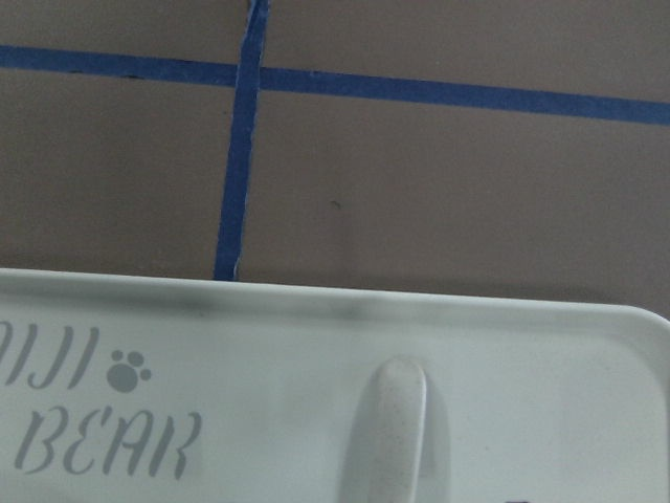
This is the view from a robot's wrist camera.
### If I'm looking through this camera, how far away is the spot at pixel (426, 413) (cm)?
~18.1 cm

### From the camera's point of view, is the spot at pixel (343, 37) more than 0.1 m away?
Yep

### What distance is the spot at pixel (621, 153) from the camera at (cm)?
~20.1 cm

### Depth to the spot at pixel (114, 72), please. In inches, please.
~7.9 in

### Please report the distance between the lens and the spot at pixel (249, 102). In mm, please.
~201 mm

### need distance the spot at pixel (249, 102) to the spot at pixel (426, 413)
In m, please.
~0.142 m

